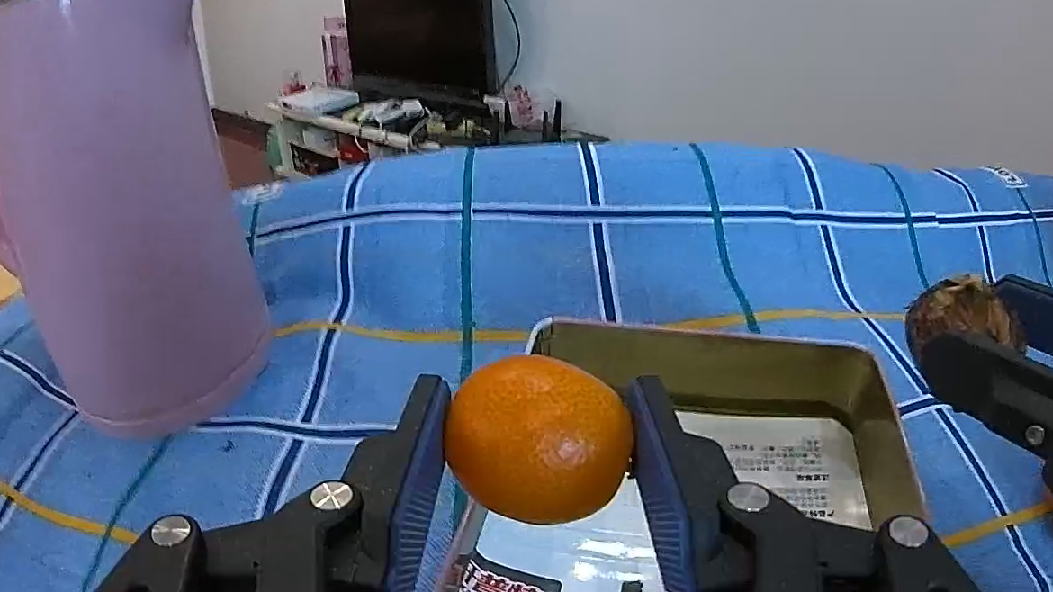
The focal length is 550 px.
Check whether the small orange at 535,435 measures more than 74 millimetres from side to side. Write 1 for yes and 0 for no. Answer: 0
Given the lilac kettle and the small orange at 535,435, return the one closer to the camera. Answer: The small orange.
